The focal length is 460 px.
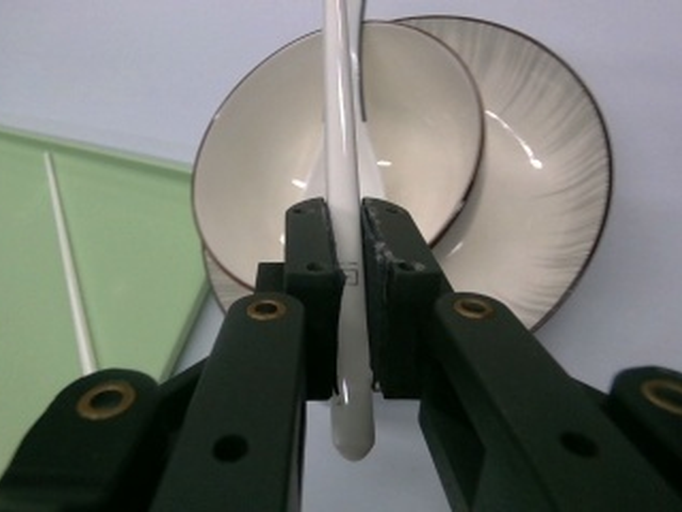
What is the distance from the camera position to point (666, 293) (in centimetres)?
18.3

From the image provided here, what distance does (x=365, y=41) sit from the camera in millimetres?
185

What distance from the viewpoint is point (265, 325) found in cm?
7.2

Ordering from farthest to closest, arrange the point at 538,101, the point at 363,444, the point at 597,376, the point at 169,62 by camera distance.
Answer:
the point at 169,62, the point at 538,101, the point at 597,376, the point at 363,444

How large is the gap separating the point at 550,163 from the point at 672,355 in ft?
0.285

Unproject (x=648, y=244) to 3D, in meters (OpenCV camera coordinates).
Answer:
(0.123, -0.005, 0.191)

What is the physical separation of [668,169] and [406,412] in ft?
0.488

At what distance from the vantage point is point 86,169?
1.076ft

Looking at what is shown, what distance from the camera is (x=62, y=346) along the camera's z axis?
0.276 meters

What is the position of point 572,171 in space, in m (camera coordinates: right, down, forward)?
(0.094, -0.034, 0.193)

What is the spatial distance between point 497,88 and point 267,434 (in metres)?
0.213

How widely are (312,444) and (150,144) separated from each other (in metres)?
0.232

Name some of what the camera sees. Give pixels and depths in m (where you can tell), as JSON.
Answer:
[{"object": "white chopstick", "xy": [342, 107]}, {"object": "white bowl", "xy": [261, 171], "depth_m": 0.210}, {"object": "dark-rimmed white plate", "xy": [548, 161], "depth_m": 0.204}]

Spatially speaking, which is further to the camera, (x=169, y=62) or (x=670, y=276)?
(x=169, y=62)

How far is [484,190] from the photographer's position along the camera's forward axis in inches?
8.44

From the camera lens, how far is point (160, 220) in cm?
28.4

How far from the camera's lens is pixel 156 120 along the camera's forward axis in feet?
1.066

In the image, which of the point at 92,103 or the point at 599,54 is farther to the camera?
the point at 92,103
